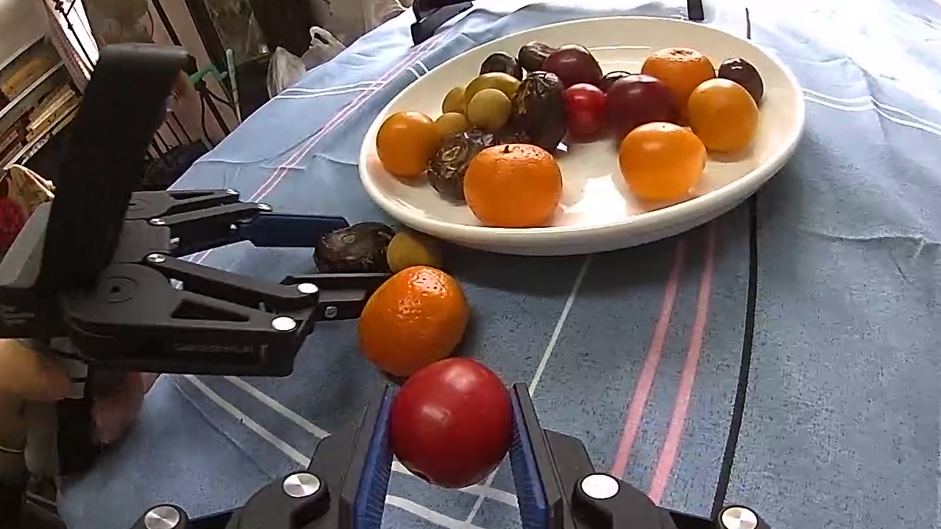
1. Which of the small yellow fruit @ <409, 250> or the red tomato @ <451, 415> is the shorter distance from the camera?
the red tomato
2. How wide should I open the fingers to get around the red tomato @ <451, 415>? Measure in centimeters. A rough figure will do.
3 cm
3. Depth to the white plate, please. Measure in centimeters. A rough figure will do.
16 cm
